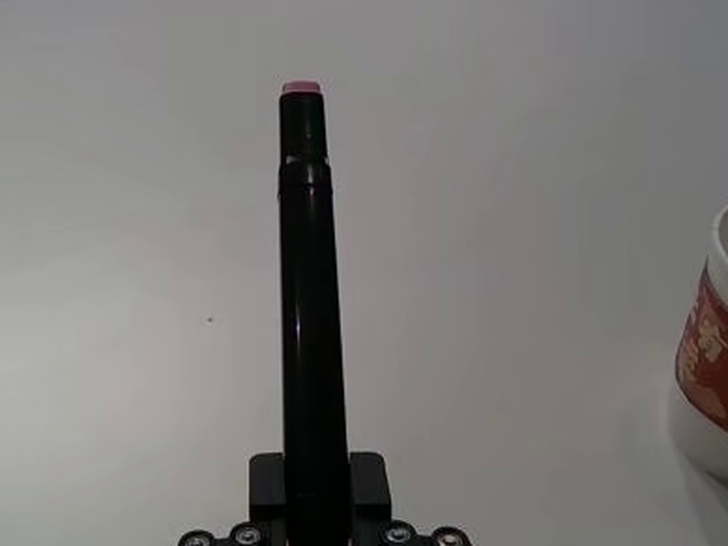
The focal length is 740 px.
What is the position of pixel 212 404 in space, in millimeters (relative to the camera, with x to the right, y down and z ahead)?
(-76, 66, 362)

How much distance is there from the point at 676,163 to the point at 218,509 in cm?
38.2

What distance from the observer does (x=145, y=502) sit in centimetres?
32.4

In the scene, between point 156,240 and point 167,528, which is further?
point 156,240

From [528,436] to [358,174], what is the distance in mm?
216

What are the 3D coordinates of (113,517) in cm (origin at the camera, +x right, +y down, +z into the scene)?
(-11.2, 11.0, 31.7)

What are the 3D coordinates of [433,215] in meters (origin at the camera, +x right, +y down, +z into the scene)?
(0.042, -0.035, 0.466)

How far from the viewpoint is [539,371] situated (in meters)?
0.384

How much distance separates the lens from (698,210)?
1.584ft

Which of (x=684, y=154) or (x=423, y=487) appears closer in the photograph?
(x=423, y=487)

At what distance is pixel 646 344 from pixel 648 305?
2.9 centimetres

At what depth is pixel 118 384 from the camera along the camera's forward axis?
14.37 inches

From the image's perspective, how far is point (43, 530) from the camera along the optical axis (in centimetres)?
30.9

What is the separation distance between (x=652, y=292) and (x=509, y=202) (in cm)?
10.1

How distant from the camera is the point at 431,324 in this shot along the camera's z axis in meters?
0.403

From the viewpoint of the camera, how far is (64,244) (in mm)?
432

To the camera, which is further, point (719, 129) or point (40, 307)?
point (719, 129)

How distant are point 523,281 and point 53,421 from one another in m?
0.264

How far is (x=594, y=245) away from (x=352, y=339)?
16.1 cm

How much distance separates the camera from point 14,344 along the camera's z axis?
0.375 meters

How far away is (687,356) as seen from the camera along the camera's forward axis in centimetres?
34.0
